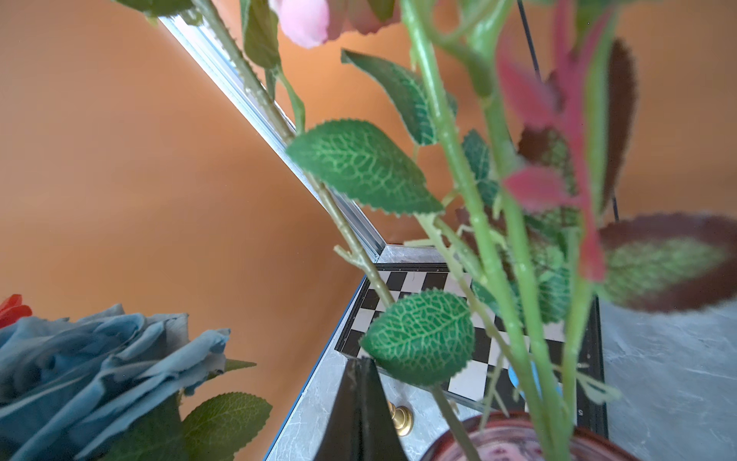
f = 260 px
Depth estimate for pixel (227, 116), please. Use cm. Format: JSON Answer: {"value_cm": 43.4}
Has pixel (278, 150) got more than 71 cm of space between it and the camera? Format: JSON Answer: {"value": false}
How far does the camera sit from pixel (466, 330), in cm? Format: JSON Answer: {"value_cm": 8.4}
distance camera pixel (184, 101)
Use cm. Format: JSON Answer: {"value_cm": 39.4}
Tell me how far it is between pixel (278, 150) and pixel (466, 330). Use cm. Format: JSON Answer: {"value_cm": 46.6}
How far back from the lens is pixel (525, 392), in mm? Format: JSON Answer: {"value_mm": 79}
